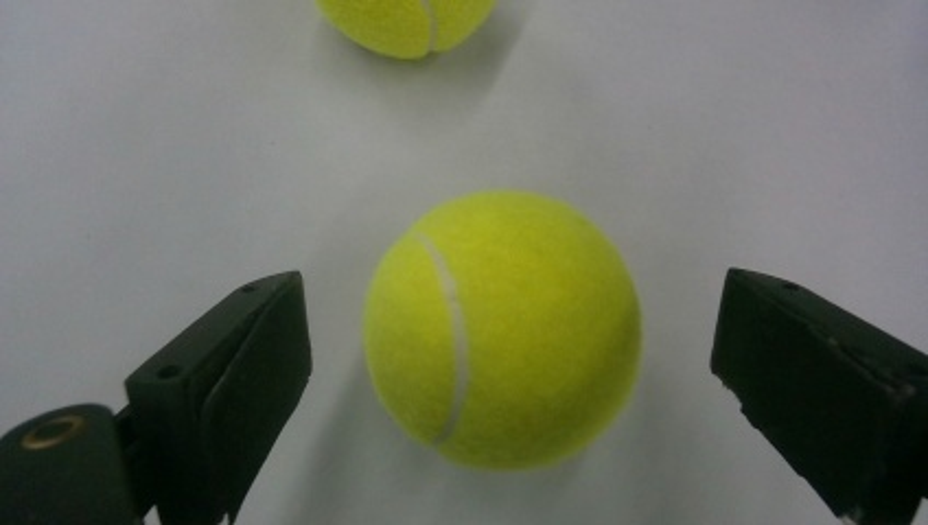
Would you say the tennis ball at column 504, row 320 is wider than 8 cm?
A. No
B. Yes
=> A.
